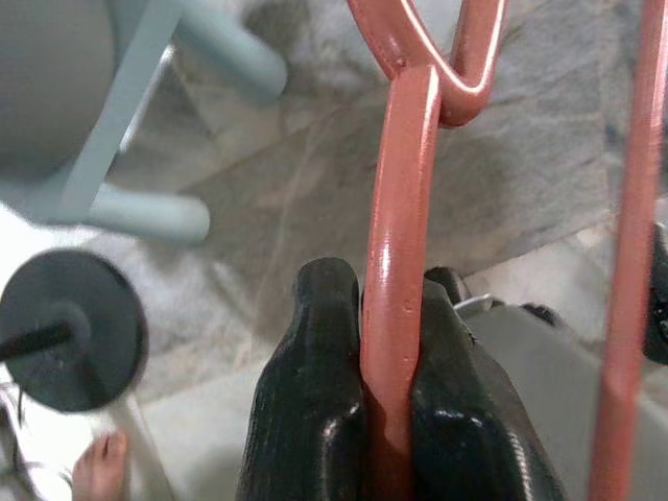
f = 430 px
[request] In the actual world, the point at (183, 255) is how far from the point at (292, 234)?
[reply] 19.7 centimeters
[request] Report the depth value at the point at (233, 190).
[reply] 68.6 centimeters
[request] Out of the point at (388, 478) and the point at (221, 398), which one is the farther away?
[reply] The point at (221, 398)
